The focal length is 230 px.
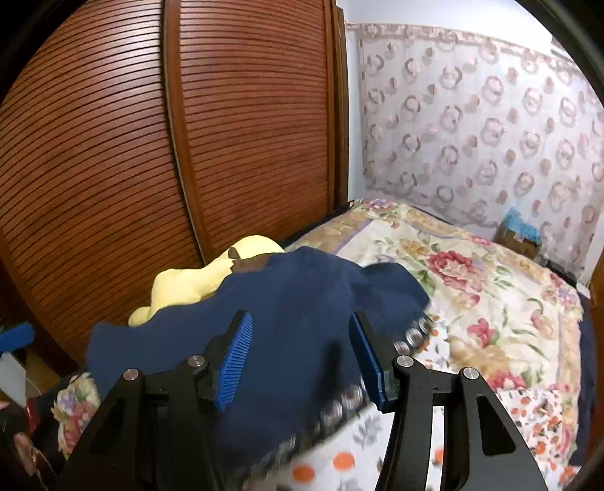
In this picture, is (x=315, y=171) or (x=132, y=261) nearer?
(x=132, y=261)

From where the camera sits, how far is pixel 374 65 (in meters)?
1.03

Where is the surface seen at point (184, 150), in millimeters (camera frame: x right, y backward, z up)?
(-345, -592, 326)

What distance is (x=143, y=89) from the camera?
421mm

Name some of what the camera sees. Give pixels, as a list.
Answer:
- bed (491,287)

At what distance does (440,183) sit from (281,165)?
96.3 centimetres

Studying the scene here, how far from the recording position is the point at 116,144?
0.44 m

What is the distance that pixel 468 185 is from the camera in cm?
104.1

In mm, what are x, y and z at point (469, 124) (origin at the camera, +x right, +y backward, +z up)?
(920, -854, 727)

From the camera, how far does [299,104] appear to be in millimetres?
819

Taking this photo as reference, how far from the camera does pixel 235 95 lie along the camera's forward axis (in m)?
0.61

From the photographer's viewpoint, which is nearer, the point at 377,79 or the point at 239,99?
the point at 239,99

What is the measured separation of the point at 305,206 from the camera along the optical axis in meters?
1.11

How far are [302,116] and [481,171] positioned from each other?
1.01 metres

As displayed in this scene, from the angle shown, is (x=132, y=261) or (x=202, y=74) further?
(x=132, y=261)

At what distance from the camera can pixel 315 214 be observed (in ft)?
3.91

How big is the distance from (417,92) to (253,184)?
1092 mm

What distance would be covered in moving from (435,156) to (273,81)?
98.9 centimetres
